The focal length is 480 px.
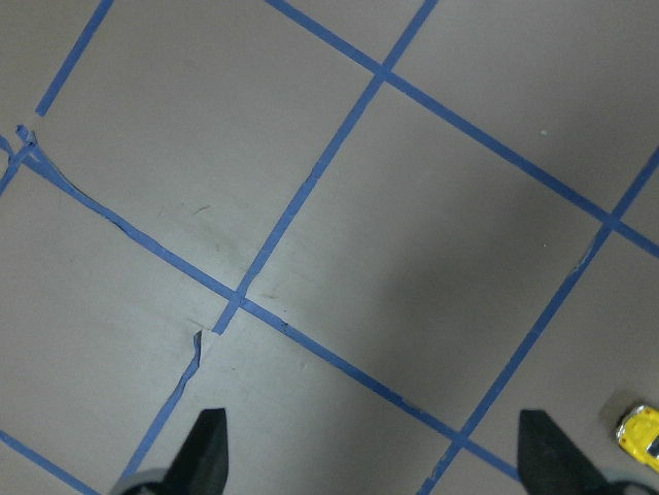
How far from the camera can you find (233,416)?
44.6 cm

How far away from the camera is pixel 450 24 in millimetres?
414

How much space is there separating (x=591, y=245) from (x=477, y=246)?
0.328 feet

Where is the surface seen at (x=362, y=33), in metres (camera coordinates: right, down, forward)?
(0.027, -0.189, 0.418)

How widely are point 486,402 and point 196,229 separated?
30.8 centimetres

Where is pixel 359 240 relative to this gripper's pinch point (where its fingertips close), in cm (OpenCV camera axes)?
(1.2, -6.5, 26.9)

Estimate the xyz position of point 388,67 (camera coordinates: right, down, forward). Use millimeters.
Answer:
(49, -159, 418)

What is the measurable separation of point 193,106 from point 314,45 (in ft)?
0.396

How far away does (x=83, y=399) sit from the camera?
0.451 m

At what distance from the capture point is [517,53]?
413mm

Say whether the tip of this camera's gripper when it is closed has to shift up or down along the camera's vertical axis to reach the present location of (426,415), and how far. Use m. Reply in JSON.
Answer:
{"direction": "down", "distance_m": 0.094}

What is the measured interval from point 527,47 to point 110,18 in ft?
1.210

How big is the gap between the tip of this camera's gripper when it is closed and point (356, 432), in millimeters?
303

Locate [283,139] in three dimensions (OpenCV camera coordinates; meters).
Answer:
(-0.043, -0.098, 0.426)

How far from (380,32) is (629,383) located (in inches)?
15.11

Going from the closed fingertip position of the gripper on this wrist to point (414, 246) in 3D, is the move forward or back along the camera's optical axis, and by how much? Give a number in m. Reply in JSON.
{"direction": "forward", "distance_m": 0.267}

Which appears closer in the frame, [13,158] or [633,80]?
[633,80]

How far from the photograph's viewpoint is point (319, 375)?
44.0cm

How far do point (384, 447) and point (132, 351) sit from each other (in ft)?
0.823

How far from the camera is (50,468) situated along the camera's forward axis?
0.457 m

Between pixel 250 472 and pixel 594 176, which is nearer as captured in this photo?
pixel 594 176

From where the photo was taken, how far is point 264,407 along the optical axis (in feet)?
1.457

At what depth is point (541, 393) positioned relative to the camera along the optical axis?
0.433 m

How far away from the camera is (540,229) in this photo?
422 mm
